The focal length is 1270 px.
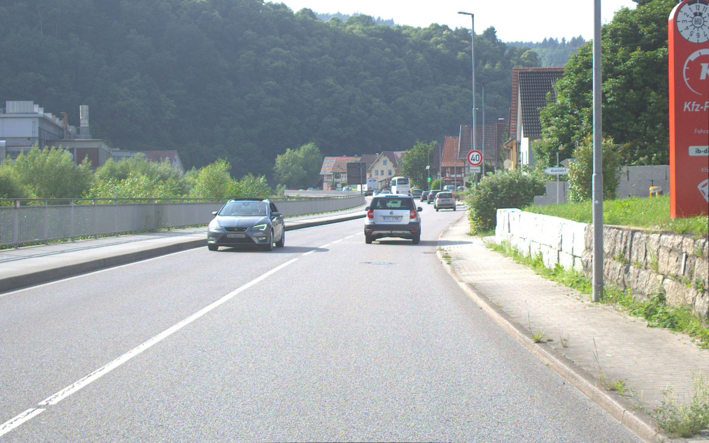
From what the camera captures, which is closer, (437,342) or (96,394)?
(96,394)

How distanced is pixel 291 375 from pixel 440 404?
1.76 m

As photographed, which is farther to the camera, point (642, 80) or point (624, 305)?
point (642, 80)

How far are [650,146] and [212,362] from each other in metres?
36.2

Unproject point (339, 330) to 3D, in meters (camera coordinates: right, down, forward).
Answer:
(-0.15, 1.31, 14.73)

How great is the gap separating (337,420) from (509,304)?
8816 millimetres

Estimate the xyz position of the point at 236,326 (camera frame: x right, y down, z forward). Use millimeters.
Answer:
(-1349, 1274, 14808)

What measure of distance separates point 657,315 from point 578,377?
389 centimetres

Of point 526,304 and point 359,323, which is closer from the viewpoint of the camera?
point 359,323

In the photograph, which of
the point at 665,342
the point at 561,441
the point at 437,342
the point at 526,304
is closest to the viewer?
the point at 561,441

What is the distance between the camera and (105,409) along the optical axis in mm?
9120

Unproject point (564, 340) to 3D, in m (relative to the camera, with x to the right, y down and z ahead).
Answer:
(2.17, 1.25, 12.91)

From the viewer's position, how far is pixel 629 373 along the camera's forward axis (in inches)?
412

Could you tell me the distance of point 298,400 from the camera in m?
9.57

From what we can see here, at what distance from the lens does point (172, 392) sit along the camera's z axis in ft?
32.7

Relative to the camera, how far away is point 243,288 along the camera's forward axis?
20.5m

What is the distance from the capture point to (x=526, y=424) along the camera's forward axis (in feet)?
28.6

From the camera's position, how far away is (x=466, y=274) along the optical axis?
985 inches

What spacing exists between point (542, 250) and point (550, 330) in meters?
12.9

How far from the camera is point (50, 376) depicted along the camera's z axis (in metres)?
10.7

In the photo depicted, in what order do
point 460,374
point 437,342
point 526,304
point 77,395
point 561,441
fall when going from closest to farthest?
point 561,441 < point 77,395 < point 460,374 < point 437,342 < point 526,304

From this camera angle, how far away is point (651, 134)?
4598cm

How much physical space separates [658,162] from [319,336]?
33024 mm
